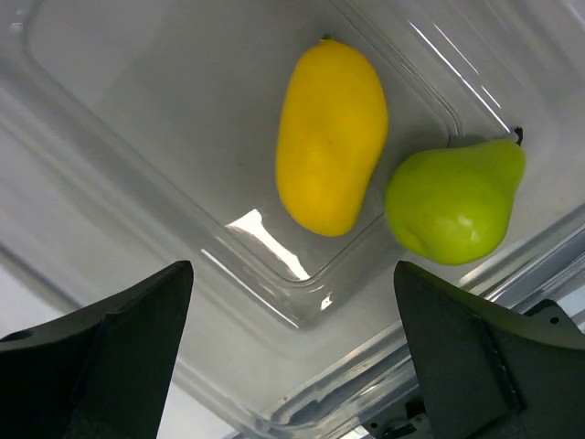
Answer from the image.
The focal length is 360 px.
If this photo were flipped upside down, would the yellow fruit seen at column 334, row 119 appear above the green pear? No.
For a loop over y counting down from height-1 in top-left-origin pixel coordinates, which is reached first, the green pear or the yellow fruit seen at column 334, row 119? The green pear.
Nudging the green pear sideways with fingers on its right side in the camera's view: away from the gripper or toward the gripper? Toward the gripper.
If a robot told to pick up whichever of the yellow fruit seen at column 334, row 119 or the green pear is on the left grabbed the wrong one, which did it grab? The green pear.
